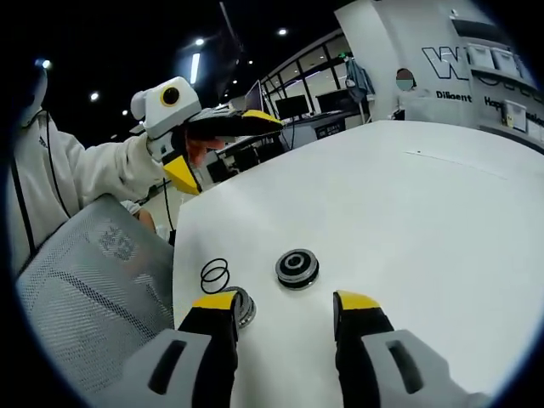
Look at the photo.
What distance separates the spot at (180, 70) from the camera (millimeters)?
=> 2349
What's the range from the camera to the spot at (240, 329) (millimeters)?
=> 137
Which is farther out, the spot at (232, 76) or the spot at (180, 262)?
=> spot at (232, 76)
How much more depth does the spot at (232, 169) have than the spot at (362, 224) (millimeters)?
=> 3735
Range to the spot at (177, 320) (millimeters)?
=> 158
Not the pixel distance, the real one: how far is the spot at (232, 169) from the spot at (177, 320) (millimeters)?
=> 4040
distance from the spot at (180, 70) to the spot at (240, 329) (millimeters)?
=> 4068
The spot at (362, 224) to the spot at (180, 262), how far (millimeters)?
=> 288
